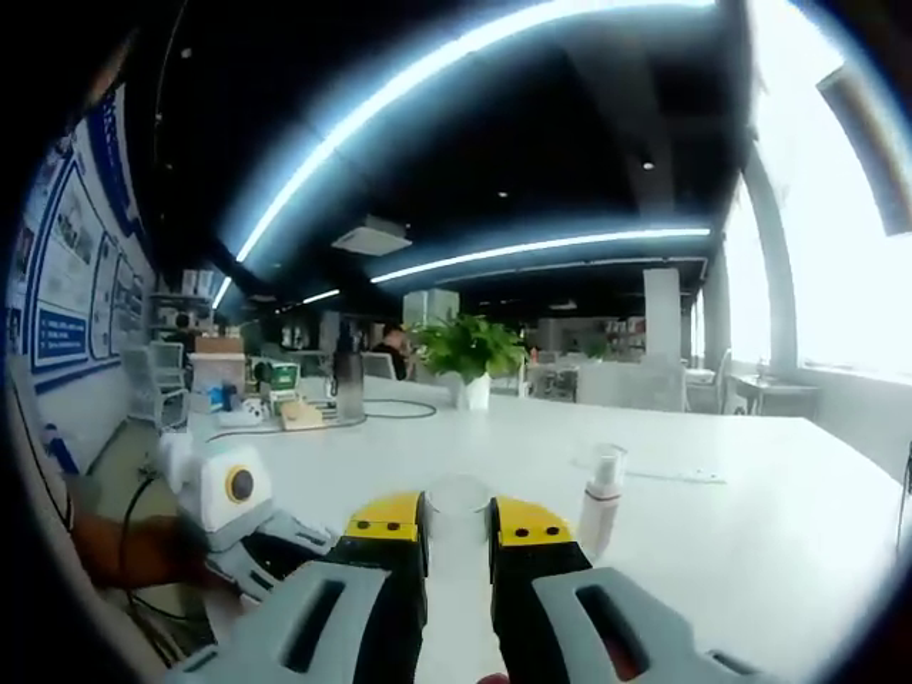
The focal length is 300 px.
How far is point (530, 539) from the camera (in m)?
0.071
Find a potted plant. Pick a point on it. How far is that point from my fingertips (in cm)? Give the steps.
Where the fingertips would meet: pixel (493, 475), depth ~ 12.8 cm
Potted plant: pixel (466, 348), depth ~ 94.1 cm
Ahead = object depth - fingertip depth = 94.1 - 12.8 = 81.3 cm
Right of the fingertips ~ -1.6 cm
Down from the fingertips ~ -6.6 cm
Total distance = sqrt(ahead**2 + right**2 + down**2) = sqrt(81.3**2 + (-1.6)**2 + (-6.6)**2) = 81.6 cm
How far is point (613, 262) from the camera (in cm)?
469.8
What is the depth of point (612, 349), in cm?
519.4
